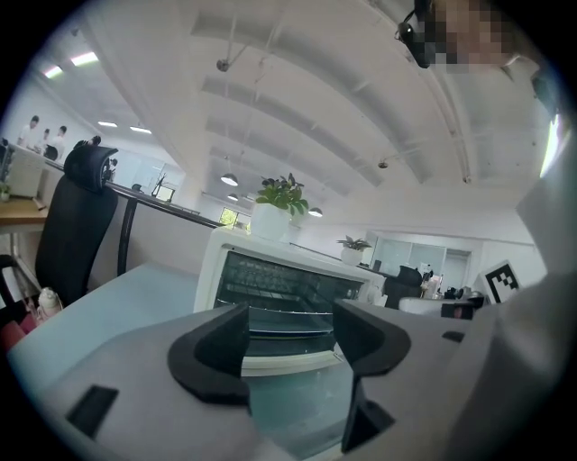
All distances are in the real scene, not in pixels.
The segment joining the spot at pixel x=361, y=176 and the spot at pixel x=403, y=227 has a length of 1.87 m.
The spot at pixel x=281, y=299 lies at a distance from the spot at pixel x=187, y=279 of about 0.38 m.
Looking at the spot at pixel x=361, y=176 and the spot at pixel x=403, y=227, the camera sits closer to the spot at pixel x=403, y=227.
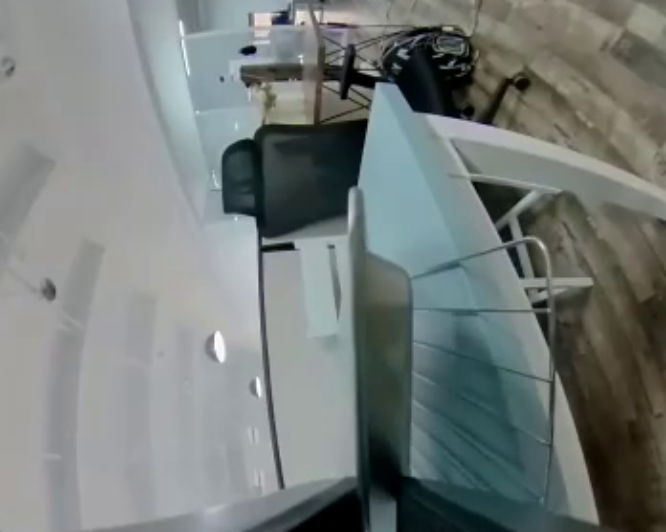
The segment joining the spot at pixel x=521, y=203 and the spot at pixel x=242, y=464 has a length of 5.40 m.
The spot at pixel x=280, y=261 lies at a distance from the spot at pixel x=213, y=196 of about 3.98 m.
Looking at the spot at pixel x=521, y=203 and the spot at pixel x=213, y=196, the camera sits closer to the spot at pixel x=521, y=203.
